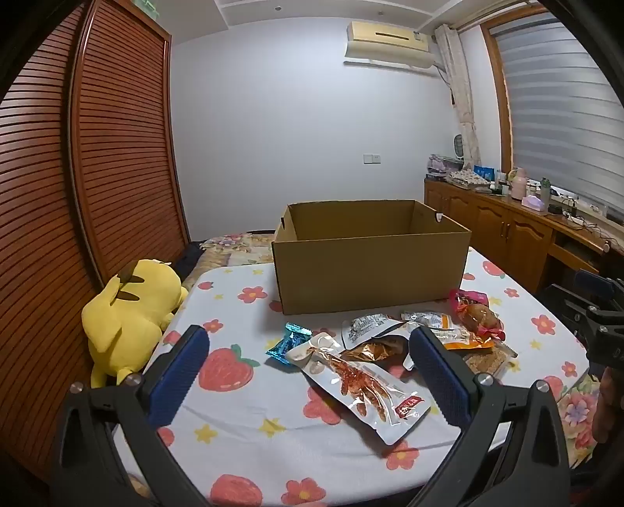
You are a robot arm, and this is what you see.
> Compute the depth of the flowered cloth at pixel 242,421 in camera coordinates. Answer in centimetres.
19.9 cm
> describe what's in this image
A gripper's two dark padded fingers reach over a table with a floral and strawberry print cloth, holding a pile of packaged snacks and an open box, with a yellow plush to the left and a wooden cabinet and desk in the room behind.
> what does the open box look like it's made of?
brown cardboard
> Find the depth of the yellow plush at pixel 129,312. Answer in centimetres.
50.4 cm
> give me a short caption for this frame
Gripper over packaged snacks beside an open box
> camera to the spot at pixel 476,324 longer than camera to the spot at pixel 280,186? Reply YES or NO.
NO
